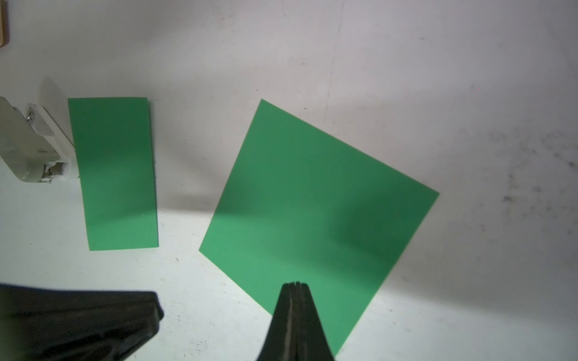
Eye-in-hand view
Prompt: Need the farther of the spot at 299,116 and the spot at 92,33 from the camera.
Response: spot at 92,33

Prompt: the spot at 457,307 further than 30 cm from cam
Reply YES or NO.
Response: NO

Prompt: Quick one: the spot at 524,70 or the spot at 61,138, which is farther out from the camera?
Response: spot at 61,138

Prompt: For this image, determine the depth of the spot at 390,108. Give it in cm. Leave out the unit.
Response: 11.1

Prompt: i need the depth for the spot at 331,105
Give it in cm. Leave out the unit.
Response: 12.1

